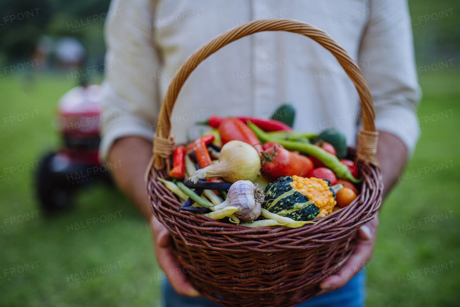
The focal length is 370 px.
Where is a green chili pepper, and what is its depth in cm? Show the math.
Position in the image: (309, 150)
Edge pixels: (247, 124), (360, 180)
Apparent span = √((360 − 247)² + (180 − 124)²) = 126 px
True span ≈ 19.6 cm
Distance = focal length × true span ÷ apparent span = 370 × 19.6 ÷ 126 = 57.6 cm
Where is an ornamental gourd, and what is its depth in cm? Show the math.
Position in the image: (300, 198)
Edge pixels: (266, 197), (335, 199)
Apparent span = √((335 − 266)² + (199 − 197)²) = 69 px
True span ≈ 9.4 cm
Distance = focal length × true span ÷ apparent span = 370 × 9.4 ÷ 69 = 50.4 cm
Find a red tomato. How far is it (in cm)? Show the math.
Position in the image: (284, 163)
Edge pixels: (261, 162), (313, 165)
Apparent span = √((313 − 261)² + (165 − 162)²) = 52 px
True span ≈ 7.6 cm
Distance = focal length × true span ÷ apparent span = 370 × 7.6 ÷ 52 = 54.1 cm
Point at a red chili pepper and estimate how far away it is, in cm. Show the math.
Position in the image: (254, 120)
Edge pixels: (197, 122), (291, 128)
Apparent span = √((291 − 197)² + (128 − 122)²) = 94 px
True span ≈ 15.9 cm
Distance = focal length × true span ÷ apparent span = 370 × 15.9 ÷ 94 = 62.6 cm
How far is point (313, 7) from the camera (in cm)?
65.7
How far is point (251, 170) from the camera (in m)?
0.518
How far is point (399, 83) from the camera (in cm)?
69.3
